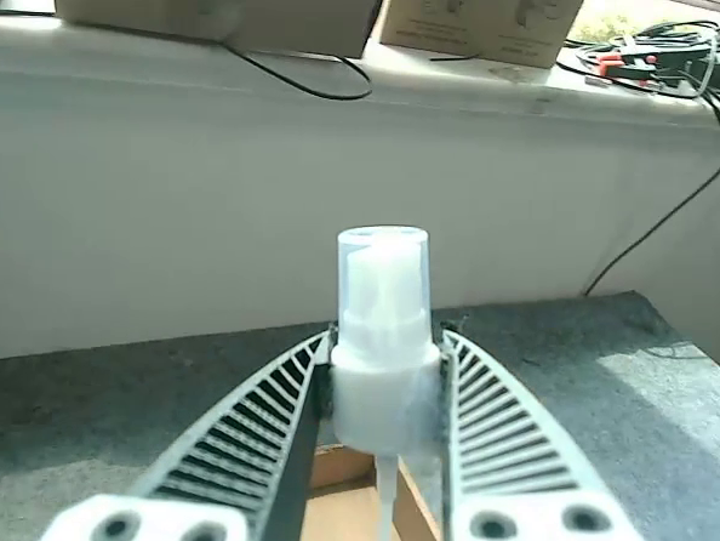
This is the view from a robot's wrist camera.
(1) How much farther from the camera is point (x=212, y=266) than point (x=387, y=426)?
Solution: Point (x=212, y=266) is farther by 347 mm.
(2) i need the depth for point (x=371, y=295)
Solution: The depth is 122 mm.
(3) Estimate how far point (x=181, y=504) lies from point (x=338, y=80) in the physical scene.
Solution: 325 mm
(4) Estimate the distance between the camera and point (x=181, y=504).
Solution: That's 83 mm.
(5) What's the distance to point (x=169, y=204) from the camera position?
Solution: It's 423 mm away.
(6) Say the depth of point (x=635, y=208).
Solution: It's 648 mm away.
(7) Can you tell how far point (x=338, y=80) is from the camera?
Solution: I'd estimate 365 mm.
